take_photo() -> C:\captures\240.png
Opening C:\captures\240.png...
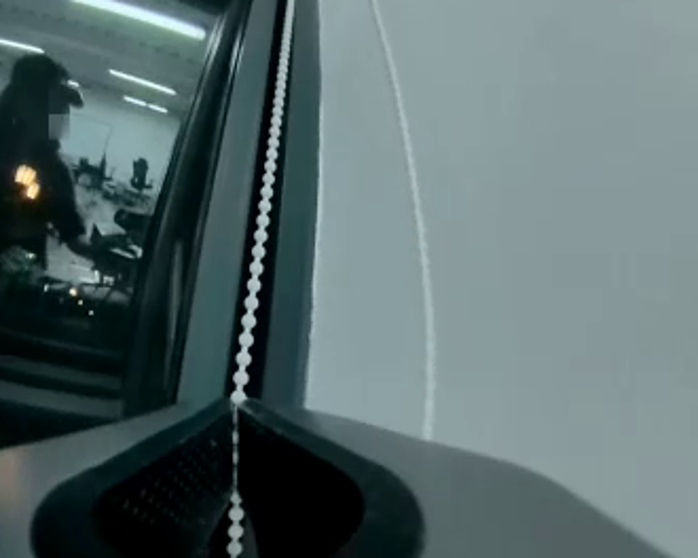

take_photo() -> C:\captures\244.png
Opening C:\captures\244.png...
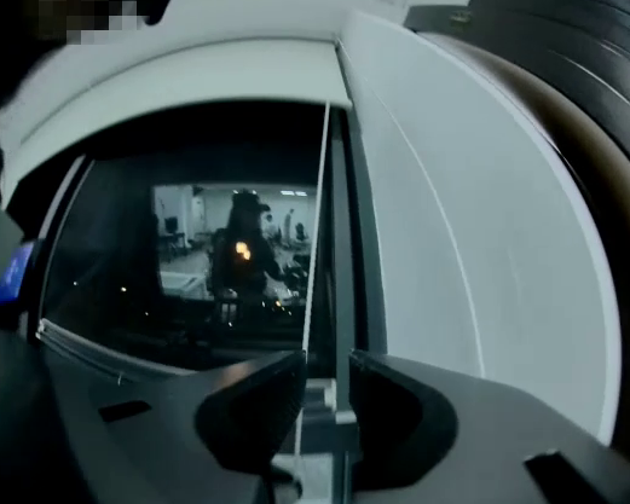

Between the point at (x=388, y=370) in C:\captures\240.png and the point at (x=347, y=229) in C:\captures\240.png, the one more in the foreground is the point at (x=388, y=370) in C:\captures\240.png.
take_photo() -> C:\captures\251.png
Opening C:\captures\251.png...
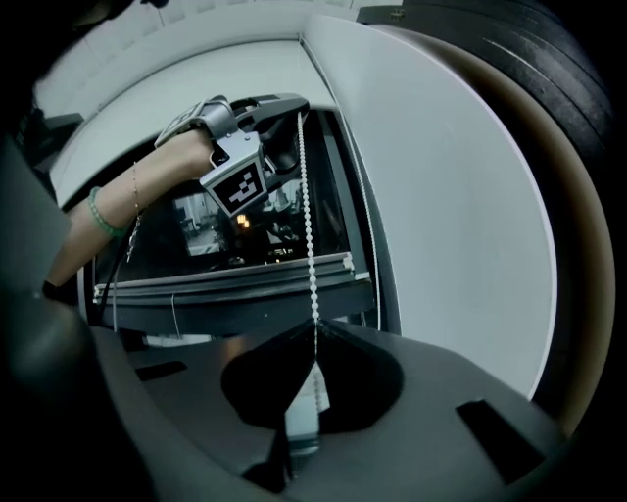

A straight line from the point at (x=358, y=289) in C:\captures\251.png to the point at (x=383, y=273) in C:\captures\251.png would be 64 millimetres long.
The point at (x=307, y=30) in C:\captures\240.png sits 255 millimetres from the camera.
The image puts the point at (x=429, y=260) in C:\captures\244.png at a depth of 168 millimetres.
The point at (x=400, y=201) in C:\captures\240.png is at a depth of 165 millimetres.
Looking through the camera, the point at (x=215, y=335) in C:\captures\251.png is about 243 millimetres away.
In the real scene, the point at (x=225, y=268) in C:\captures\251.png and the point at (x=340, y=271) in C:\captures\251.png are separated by 227 millimetres, point to point.
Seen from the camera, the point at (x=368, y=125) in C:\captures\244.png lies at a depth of 354 millimetres.
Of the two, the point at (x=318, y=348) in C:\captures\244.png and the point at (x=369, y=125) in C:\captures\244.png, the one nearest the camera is the point at (x=318, y=348) in C:\captures\244.png.
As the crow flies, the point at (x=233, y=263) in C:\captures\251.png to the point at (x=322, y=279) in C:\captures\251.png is 179 millimetres.
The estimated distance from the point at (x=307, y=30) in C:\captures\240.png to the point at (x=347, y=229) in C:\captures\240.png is 216 millimetres.
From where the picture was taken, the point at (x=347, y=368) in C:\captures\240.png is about 167 millimetres away.
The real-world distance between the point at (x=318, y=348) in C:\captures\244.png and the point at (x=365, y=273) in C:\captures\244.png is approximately 136 millimetres.
